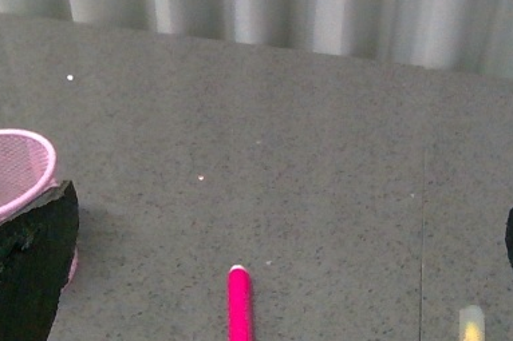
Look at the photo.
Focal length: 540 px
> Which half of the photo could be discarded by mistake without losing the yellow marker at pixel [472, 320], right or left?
left
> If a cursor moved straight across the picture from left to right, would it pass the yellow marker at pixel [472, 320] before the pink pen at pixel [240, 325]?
no
